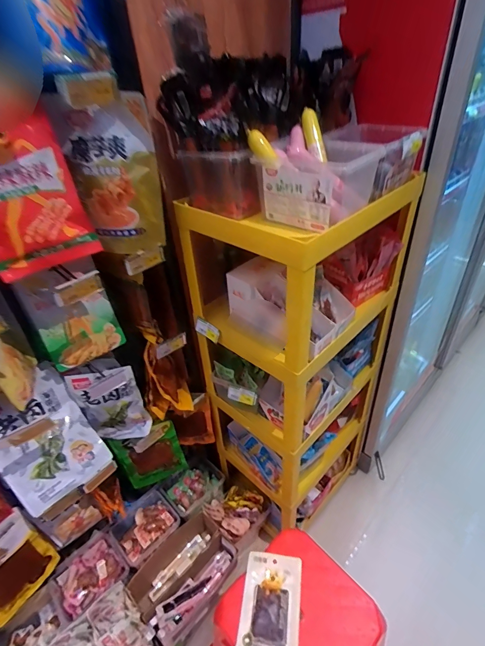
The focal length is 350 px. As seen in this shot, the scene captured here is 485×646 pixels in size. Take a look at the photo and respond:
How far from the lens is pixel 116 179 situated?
0.657 m

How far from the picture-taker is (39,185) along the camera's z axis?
58.8 cm

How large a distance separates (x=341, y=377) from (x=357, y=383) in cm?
12.8

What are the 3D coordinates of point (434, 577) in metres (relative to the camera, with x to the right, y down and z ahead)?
(1.012, 1.341, 1.832)

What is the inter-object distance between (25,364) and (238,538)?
876mm

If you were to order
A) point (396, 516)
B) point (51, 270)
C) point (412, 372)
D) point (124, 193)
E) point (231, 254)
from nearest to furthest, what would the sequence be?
point (124, 193) → point (51, 270) → point (231, 254) → point (412, 372) → point (396, 516)

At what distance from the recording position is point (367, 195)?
2.160 feet

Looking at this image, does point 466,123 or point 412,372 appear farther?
point 412,372

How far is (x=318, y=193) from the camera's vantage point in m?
0.580

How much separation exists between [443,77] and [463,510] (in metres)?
2.122

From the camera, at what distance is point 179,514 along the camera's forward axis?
121.5 cm

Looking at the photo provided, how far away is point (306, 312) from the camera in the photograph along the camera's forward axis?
641 millimetres

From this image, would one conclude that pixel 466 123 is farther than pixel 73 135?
Yes

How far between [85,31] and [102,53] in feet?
0.131

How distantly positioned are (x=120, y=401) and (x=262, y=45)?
92.5 centimetres

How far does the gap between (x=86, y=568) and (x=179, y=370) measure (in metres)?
0.699

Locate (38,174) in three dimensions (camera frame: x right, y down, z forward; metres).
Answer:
(-0.333, -0.243, 0.569)

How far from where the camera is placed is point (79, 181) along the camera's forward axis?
63.8 centimetres

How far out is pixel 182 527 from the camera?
118.8 cm

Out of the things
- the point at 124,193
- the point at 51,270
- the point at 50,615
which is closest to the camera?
the point at 124,193

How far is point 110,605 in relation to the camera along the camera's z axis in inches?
39.35

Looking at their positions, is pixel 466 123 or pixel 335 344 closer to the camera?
pixel 335 344

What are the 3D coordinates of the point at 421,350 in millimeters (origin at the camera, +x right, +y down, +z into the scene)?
(898, 138, 1743)
